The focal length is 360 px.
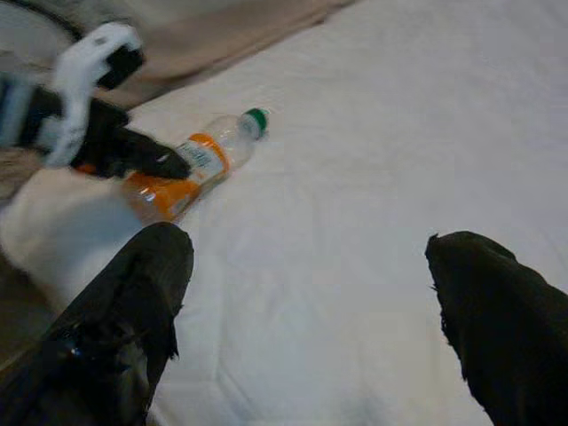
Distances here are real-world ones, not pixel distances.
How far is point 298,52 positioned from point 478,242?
53.5 centimetres

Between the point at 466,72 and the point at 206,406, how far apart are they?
53.8cm

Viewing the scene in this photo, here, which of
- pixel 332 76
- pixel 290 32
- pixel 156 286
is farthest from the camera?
pixel 290 32

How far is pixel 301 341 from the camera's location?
0.881 feet

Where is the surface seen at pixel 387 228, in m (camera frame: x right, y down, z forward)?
(0.098, 0.016, 0.334)

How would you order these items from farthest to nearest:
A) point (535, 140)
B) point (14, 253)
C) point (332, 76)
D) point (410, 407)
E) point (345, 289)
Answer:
1. point (332, 76)
2. point (535, 140)
3. point (14, 253)
4. point (345, 289)
5. point (410, 407)

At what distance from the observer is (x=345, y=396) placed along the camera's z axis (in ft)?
0.809

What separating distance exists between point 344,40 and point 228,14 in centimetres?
18.8

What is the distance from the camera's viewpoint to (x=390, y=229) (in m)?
0.333

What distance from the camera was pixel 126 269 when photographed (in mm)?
72

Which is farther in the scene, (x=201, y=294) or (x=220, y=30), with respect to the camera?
(x=220, y=30)

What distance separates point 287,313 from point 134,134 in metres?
0.194

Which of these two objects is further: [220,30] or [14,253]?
[220,30]

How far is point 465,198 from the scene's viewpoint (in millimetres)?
360

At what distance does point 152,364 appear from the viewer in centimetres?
7.1

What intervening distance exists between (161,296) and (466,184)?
0.370 metres

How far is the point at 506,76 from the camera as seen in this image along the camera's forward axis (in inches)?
20.26

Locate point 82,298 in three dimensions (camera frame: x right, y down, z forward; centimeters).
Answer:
(-3.6, 1.6, 6.6)

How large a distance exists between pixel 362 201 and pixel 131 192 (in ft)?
0.710

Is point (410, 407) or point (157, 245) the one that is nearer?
point (157, 245)

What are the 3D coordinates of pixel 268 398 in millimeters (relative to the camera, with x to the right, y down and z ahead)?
(-9, 129, 251)

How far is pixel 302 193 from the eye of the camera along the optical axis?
362 mm

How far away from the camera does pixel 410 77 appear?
0.512 metres
